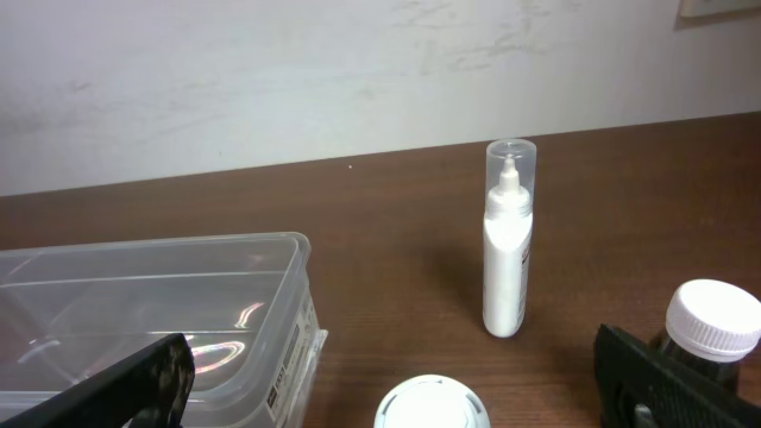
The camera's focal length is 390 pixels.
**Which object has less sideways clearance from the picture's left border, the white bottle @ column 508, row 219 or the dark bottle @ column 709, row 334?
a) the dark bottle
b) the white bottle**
b

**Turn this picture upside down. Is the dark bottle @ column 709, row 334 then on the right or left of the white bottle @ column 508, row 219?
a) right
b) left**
b

